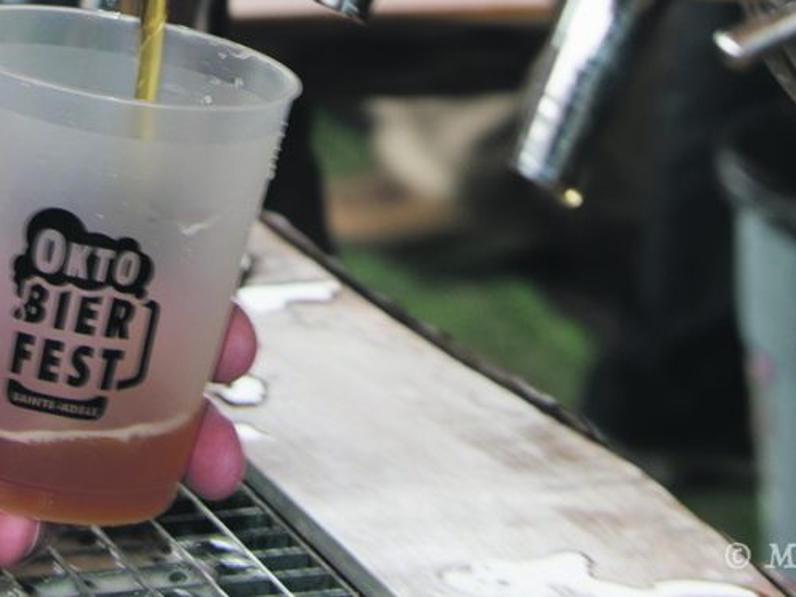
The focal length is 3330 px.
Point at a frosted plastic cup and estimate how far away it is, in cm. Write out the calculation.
Position in the image: (88, 252)
Edge pixels: (60, 522), (114, 15)
Span in pixels = sqrt((114 - 60)^2 + (522 - 15)^2) = 510 px
True span ≈ 13.9 cm
Distance = focal length * true span / span in pixels = 3330 * 13.9 / 510 = 90.8 cm
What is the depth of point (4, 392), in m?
0.908
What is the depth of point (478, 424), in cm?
104.5
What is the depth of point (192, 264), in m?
0.907
